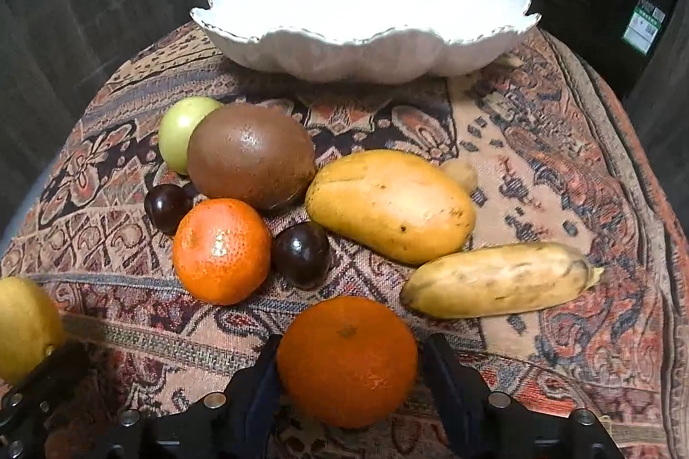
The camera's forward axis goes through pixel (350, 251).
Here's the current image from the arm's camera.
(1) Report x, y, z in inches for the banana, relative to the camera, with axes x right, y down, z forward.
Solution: (2.5, 0.3, 4.3)
